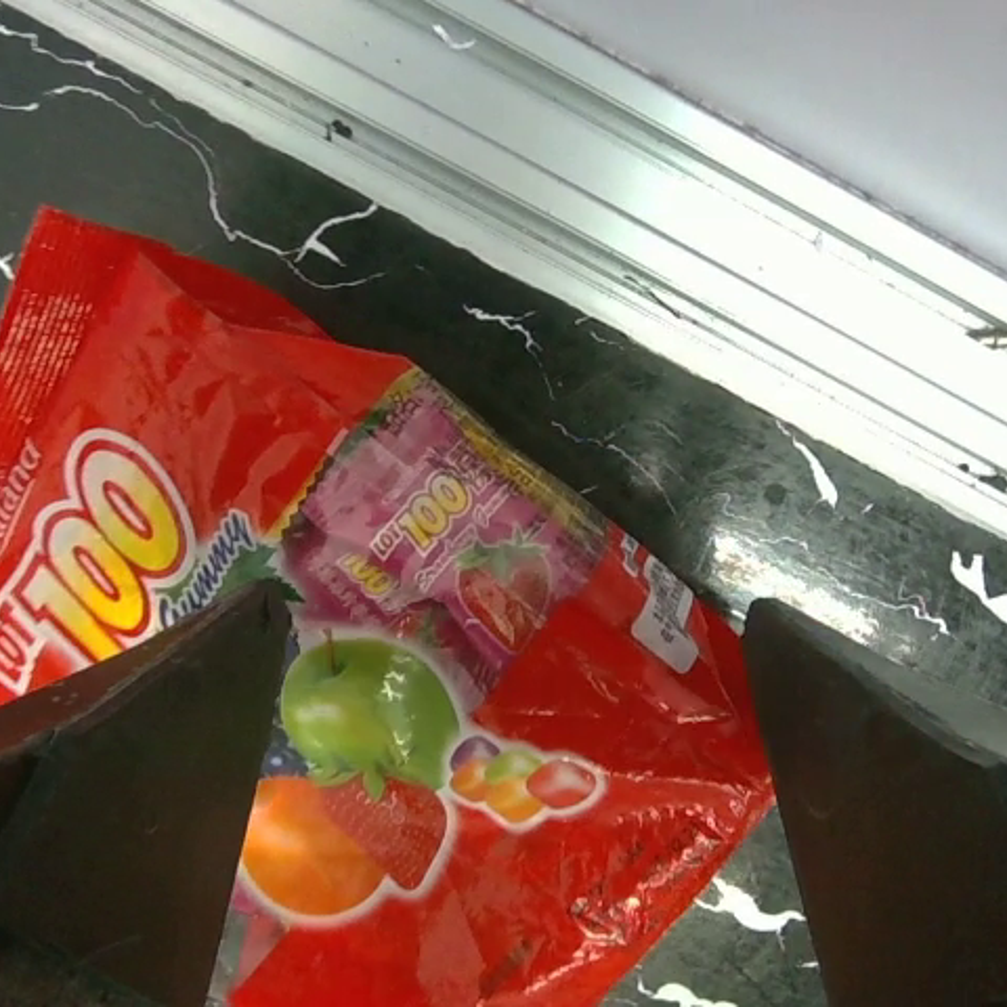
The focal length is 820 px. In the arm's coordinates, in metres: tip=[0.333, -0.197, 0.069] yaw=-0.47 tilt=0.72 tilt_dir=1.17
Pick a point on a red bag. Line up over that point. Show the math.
Red bag: pixel (515, 770)
Spot straight below the gripper: (506, 618)
Gap right in the image ≈ 0.001 m
Gap up in the image ≈ -0.029 m
Image right, in the arm's axes = (cos(yaw), sin(yaw)) = (cos(-0.47), sin(-0.47)) = (0.892, -0.453)
Image up, in the arm's axes = (-sin(yaw), cos(yaw)) = (0.453, 0.892)
Move = gap right · image right + gap up · image up = 0.001 · (0.892, -0.453) + (-0.029) · (0.453, 0.892) = (-0.012, -0.026) m
Target = tip + move = (0.333, -0.197) + (-0.012, -0.026) = (0.321, -0.223) m
Distance to move = √((-0.012)² + (-0.026)²) = 0.029 m
Lined up before moving (within 0.02 m)? 0.029 ≥ 0.02, so no
